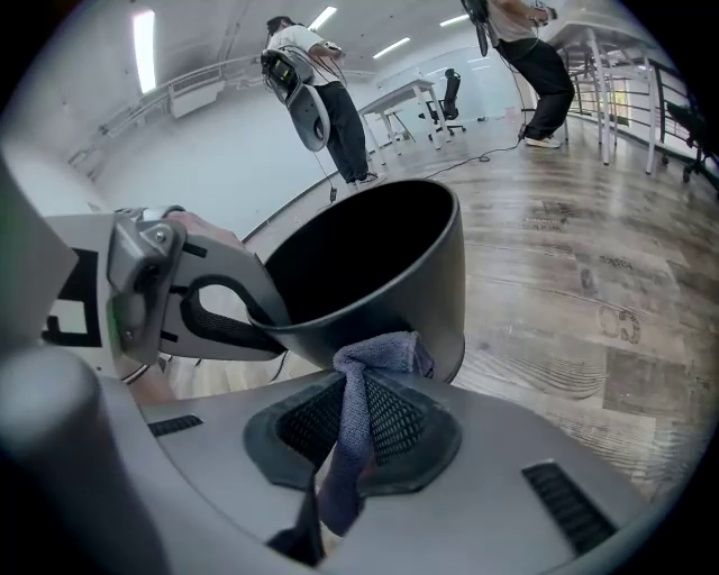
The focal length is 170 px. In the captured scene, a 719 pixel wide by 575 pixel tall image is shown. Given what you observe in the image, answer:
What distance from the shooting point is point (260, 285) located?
0.387 feet

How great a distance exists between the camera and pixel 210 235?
0.305 ft

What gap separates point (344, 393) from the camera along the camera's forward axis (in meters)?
0.096

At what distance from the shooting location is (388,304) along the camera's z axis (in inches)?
3.84

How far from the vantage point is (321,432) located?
0.073m

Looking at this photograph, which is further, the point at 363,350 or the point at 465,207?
the point at 465,207

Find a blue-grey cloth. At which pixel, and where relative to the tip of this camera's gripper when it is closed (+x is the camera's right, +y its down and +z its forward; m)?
(375,359), offset (0.018, -0.007, -0.008)

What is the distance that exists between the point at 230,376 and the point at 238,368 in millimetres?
49

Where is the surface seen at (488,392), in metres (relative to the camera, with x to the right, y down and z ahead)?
(0.191, 0.158, 0.187)

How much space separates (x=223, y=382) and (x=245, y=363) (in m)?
0.139

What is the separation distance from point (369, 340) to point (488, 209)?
24.31 inches

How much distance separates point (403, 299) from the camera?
0.094 m

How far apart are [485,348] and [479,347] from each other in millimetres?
11

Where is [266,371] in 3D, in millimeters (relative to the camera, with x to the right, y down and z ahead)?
(-256, 244, 417)

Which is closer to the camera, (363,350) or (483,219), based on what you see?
(363,350)

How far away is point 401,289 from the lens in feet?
0.315

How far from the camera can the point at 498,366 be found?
20.2 cm

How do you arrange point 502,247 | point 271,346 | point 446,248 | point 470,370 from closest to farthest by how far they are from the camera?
point 446,248 < point 271,346 < point 470,370 < point 502,247
